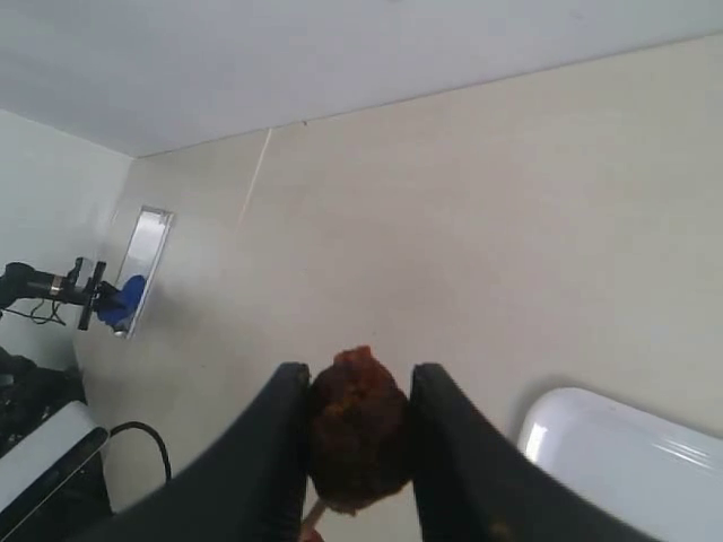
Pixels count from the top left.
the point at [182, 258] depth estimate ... 109.5 cm
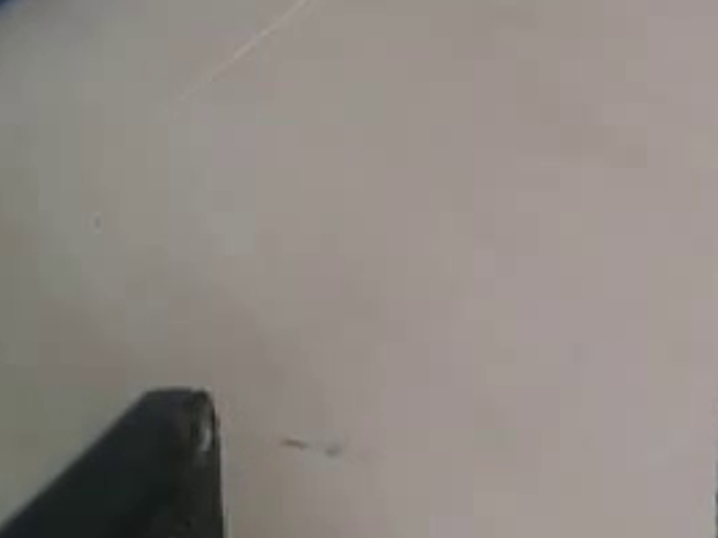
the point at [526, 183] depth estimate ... 70.5 cm
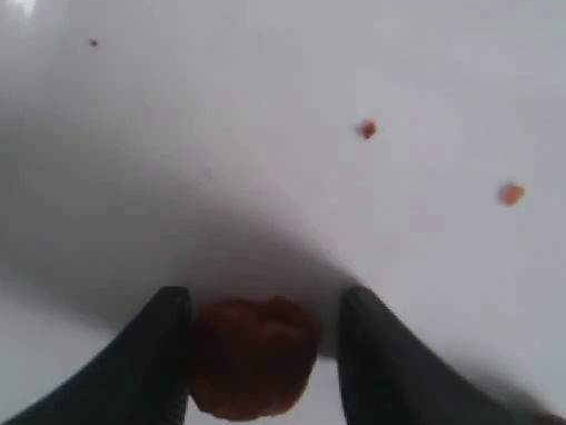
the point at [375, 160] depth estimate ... 11.6 cm
